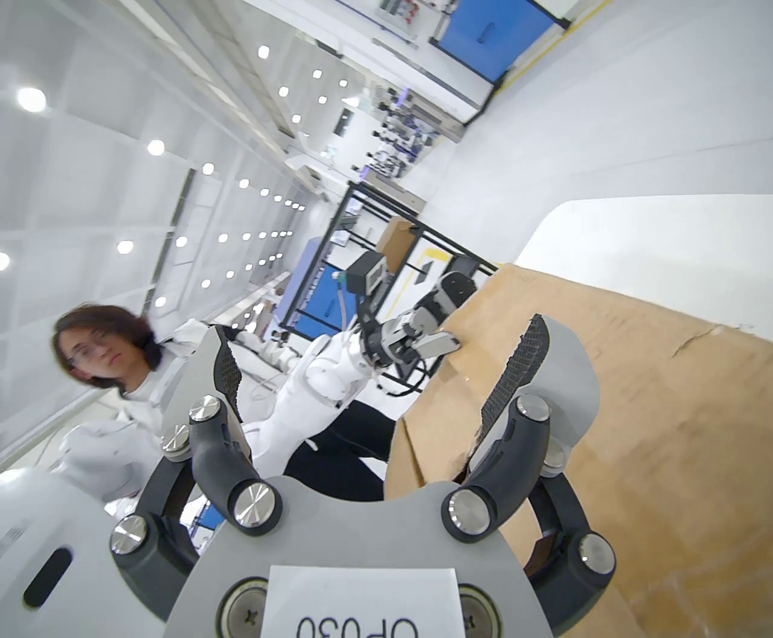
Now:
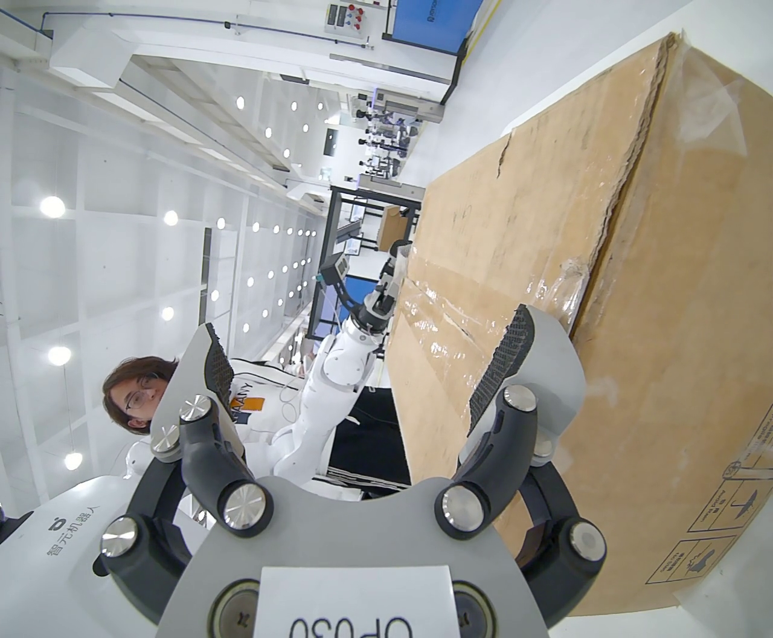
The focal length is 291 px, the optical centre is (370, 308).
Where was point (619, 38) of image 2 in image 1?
[659, 133]
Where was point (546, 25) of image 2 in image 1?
[591, 92]
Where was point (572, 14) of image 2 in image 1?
[620, 92]
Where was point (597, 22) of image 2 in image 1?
[642, 110]
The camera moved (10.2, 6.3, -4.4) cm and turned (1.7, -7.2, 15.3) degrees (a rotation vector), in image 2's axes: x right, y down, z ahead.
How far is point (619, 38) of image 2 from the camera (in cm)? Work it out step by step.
In image 1: (659, 133)
Lens distortion: too large to triangulate
Estimated depth ≈ 96.3 cm
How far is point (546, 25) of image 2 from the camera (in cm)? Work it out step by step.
In image 1: (591, 92)
Lens distortion: too large to triangulate
Estimated depth ≈ 150.7 cm
